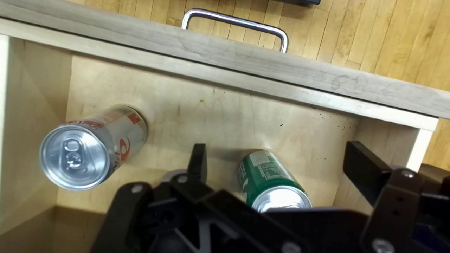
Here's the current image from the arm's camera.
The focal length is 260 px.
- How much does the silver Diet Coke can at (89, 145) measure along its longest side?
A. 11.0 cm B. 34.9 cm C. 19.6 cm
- A. 11.0 cm
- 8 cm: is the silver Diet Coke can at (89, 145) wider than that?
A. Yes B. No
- B. No
